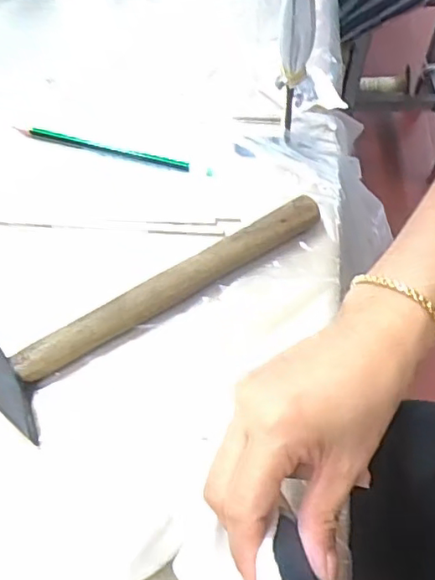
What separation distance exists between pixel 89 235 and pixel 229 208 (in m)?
0.10

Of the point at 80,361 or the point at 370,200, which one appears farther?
the point at 370,200

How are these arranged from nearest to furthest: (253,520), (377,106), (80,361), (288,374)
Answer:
(253,520) < (288,374) < (80,361) < (377,106)

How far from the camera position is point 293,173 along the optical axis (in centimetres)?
46.1

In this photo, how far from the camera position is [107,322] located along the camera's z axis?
0.38 metres

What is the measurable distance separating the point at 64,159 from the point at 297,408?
313mm

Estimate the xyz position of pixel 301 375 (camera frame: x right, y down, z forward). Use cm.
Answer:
(3.9, 4.0, 27.7)

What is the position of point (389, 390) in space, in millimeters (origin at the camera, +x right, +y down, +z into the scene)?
(81, 47, 278)

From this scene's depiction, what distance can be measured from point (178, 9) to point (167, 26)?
0.03 meters

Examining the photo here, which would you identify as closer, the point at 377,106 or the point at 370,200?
the point at 370,200

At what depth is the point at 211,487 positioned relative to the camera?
27.2 centimetres

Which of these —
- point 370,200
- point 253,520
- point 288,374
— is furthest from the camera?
point 370,200

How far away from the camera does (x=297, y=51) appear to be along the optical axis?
39.9 centimetres

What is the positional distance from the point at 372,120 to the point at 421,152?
0.17 m

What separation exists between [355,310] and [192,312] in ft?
0.45

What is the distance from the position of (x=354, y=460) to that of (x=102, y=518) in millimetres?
151

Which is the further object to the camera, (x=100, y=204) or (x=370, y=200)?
(x=370, y=200)

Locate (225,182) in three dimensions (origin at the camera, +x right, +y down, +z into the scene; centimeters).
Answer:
(0.7, -8.2, 45.6)

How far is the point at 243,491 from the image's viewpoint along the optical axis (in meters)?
0.26

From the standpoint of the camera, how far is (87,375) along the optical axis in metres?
0.40

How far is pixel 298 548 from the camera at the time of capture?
0.898 ft

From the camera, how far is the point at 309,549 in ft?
0.89

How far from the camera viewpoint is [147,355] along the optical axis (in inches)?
15.61
